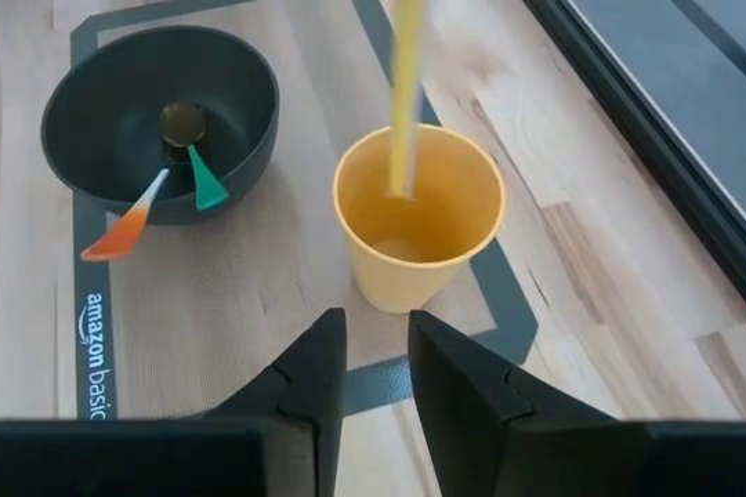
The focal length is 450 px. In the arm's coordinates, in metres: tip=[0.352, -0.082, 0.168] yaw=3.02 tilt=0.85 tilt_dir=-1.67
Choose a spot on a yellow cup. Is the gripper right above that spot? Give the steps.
Yellow cup: pixel (419, 216)
Going straight down, the gripper lands at: (360, 424)
Error right in the image ≈ 0.038 m
Error up in the image ≈ 0.118 m
Image right, in the arm's axes = (cos(yaw), sin(yaw)) = (cos(3.02), sin(3.02)) = (-0.993, 0.121)
Image up, in the arm's axes = (-sin(yaw), cos(yaw)) = (-0.121, -0.993)
Move = error right · image right + error up · image up = 0.038 · (-0.993, 0.121) + 0.118 · (-0.121, -0.993) = (-0.052, -0.113) m
Goal = tip + move = (0.352, -0.082) + (-0.052, -0.113) = (0.300, -0.195) m
Distance to move = √((-0.052)² + (-0.113)²) = 0.124 m
Lined up (within 0.02 m)? 0.124 ≥ 0.02, so no
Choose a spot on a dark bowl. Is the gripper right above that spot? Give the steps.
Dark bowl: pixel (159, 118)
Going straight down, the gripper lands at: (360, 424)
Error right in the image ≈ -0.148 m
Error up in the image ≈ 0.210 m
Image right, in the arm's axes = (cos(yaw), sin(yaw)) = (cos(3.02), sin(3.02)) = (-0.993, 0.121)
Image up, in the arm's axes = (-sin(yaw), cos(yaw)) = (-0.121, -0.993)
Move = error right · image right + error up · image up = -0.148 · (-0.993, 0.121) + 0.210 · (-0.121, -0.993) = (0.122, -0.226) m
Goal = tip + move = (0.352, -0.082) + (0.122, -0.226) = (0.474, -0.308) m
Distance to move = √(0.122² + (-0.226)²) = 0.257 m
Lined up (within 0.02 m)? 0.257 ≥ 0.02, so no
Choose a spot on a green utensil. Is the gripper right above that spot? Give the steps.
Green utensil: pixel (203, 182)
Going straight down, the gripper lands at: (360, 424)
Error right in the image ≈ -0.085 m
Error up in the image ≈ 0.113 m
Image right, in the arm's axes = (cos(yaw), sin(yaw)) = (cos(3.02), sin(3.02)) = (-0.993, 0.121)
Image up, in the arm's axes = (-sin(yaw), cos(yaw)) = (-0.121, -0.993)
Move = error right · image right + error up · image up = -0.085 · (-0.993, 0.121) + 0.113 · (-0.121, -0.993) = (0.071, -0.122) m
Goal = tip + move = (0.352, -0.082) + (0.071, -0.122) = (0.423, -0.204) m
Distance to move = √(0.071² + (-0.122)²) = 0.141 m
Lined up (within 0.02 m)? 0.141 ≥ 0.02, so no
